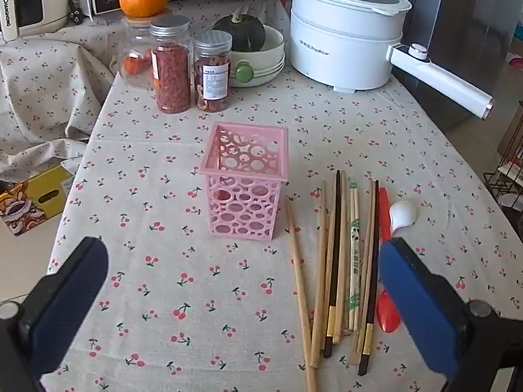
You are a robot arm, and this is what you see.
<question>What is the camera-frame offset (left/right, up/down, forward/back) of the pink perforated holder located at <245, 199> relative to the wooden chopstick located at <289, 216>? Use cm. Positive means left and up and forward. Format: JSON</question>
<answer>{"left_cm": 5.1, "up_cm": 3.0, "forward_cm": -6.4}</answer>
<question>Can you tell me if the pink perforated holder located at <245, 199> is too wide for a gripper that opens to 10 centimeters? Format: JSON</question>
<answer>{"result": false}</answer>
